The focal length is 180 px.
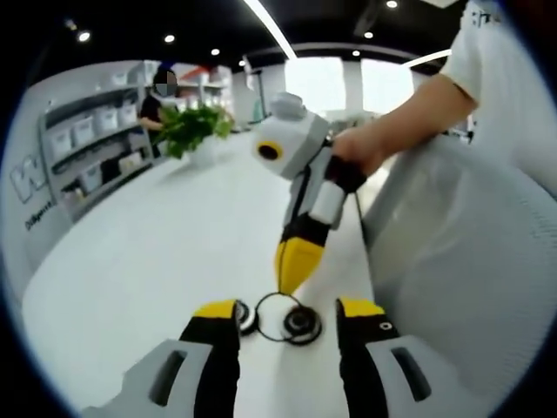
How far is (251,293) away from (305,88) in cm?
520.6

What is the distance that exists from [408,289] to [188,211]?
1.546ft

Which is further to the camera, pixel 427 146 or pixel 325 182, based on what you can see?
pixel 427 146

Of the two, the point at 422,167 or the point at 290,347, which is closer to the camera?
the point at 290,347

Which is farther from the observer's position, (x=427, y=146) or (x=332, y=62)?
(x=332, y=62)

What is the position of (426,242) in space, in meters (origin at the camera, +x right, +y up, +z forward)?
(0.184, -0.037, 0.185)

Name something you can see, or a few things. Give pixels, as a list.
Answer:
- ring (277, 305)

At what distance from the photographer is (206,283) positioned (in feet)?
0.755

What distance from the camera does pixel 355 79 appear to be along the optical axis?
12.015 feet

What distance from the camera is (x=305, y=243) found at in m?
0.141

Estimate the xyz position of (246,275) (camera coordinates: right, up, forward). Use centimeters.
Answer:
(-5.1, -8.4, 23.9)

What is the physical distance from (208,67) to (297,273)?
15.237ft

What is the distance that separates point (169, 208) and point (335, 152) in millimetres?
463

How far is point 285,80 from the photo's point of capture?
4.061 metres

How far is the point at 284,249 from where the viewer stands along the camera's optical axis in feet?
0.547

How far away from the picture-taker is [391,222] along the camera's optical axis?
26.4cm

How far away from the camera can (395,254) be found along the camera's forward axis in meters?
0.232

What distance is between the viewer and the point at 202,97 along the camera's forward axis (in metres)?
2.693
